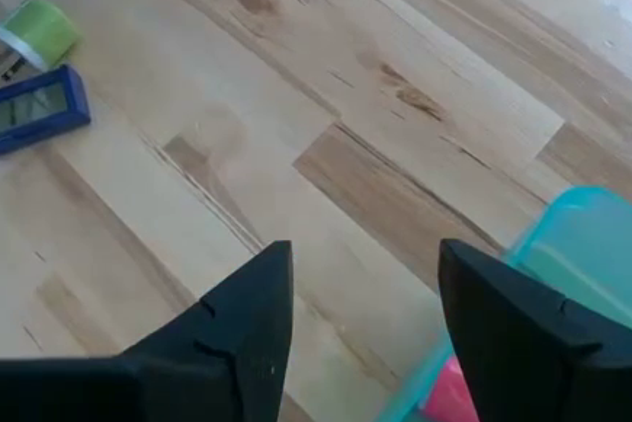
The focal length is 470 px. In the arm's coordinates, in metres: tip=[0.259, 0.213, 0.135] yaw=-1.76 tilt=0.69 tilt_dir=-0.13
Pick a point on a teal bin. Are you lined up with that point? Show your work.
Teal bin: pixel (593, 249)
Spot straight below the gripper: (366, 302)
Gap right in the image ≈ 0.124 m
Gap up in the image ≈ 0.027 m
Image right, in the arm's axes = (cos(yaw), sin(yaw)) = (cos(-1.76), sin(-1.76)) = (-0.188, -0.982)
Image up, in the arm's axes = (-sin(yaw), cos(yaw)) = (0.982, -0.188)
Move = gap right × image right + gap up × image up = 0.124 × (-0.188, -0.982) + 0.027 × (0.982, -0.188) = (0.003, -0.127) m
New position = tip + move = (0.259, 0.213) + (0.003, -0.127) = (0.262, 0.086) m
Length of the move = √(0.003² + (-0.127)²) = 0.127 m
Lined up (within 0.02 m)? 0.127 ≥ 0.02, so no
